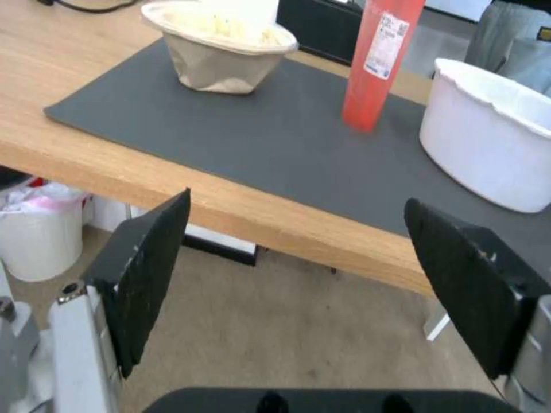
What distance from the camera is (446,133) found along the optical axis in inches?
15.06

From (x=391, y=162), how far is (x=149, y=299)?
370 millimetres

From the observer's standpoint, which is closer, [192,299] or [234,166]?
[234,166]

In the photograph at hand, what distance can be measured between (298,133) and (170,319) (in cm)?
93.4

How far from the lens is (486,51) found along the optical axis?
1071mm

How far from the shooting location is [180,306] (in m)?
1.143

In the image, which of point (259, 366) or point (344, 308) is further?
point (344, 308)

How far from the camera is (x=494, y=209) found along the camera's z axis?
370mm

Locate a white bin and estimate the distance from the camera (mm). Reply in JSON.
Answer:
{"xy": [40, 237], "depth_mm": 828}

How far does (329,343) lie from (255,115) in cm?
98.6

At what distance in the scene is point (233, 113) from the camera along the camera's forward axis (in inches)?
14.41

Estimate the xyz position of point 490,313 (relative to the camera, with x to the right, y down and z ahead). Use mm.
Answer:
(65, 24, 83)

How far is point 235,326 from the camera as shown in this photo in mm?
1139

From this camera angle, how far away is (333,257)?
0.887 ft

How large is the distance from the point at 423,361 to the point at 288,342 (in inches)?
23.81

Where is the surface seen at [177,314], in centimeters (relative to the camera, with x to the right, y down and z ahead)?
(-37.8, 31.6, 112.0)

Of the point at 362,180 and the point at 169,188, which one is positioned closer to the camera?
the point at 169,188

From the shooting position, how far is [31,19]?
39.9cm
